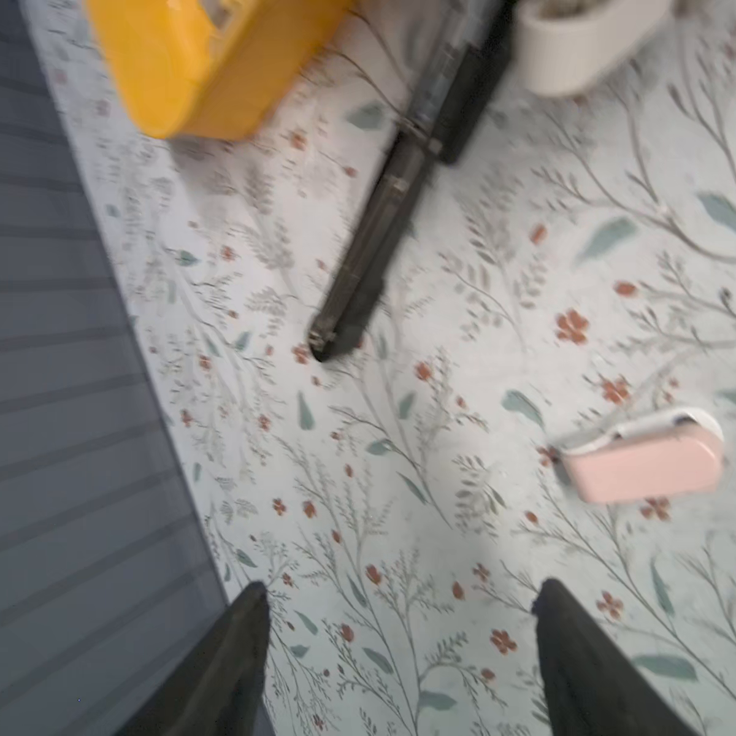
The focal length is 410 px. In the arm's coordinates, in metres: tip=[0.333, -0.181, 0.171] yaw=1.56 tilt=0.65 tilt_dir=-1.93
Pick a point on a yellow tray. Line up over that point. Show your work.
Yellow tray: pixel (202, 78)
Where the gripper would land: (570, 403)
Error right in the image ≈ -0.194 m
Error up in the image ≈ 0.161 m
Image right, in the arm's axes = (cos(yaw), sin(yaw)) = (cos(1.56), sin(1.56)) = (0.011, 1.000)
Image up, in the arm's axes = (-sin(yaw), cos(yaw)) = (-1.000, 0.011)
Move = error right × image right + error up × image up = -0.194 × (0.011, 1.000) + 0.161 × (-1.000, 0.011) = (-0.163, -0.192) m
Goal = tip + move = (0.333, -0.181) + (-0.163, -0.192) = (0.170, -0.373) m
Length of the move = √((-0.163)² + (-0.192)²) = 0.252 m
Already lined up (within 0.02 m)? 0.252 ≥ 0.02, so no
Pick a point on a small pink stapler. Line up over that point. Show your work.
Small pink stapler: pixel (660, 456)
Where the gripper would land: (570, 403)
Error right in the image ≈ 0.044 m
Error up in the image ≈ -0.002 m
Image right, in the arm's axes = (cos(yaw), sin(yaw)) = (cos(1.56), sin(1.56)) = (0.011, 1.000)
Image up, in the arm's axes = (-sin(yaw), cos(yaw)) = (-1.000, 0.011)
Move = error right × image right + error up × image up = 0.044 × (0.011, 1.000) + (-0.002) × (-1.000, 0.011) = (0.002, 0.044) m
Goal = tip + move = (0.333, -0.181) + (0.002, 0.044) = (0.335, -0.137) m
Length of the move = √(0.002² + 0.044²) = 0.044 m
Already lined up (within 0.02 m)? 0.044 ≥ 0.02, so no
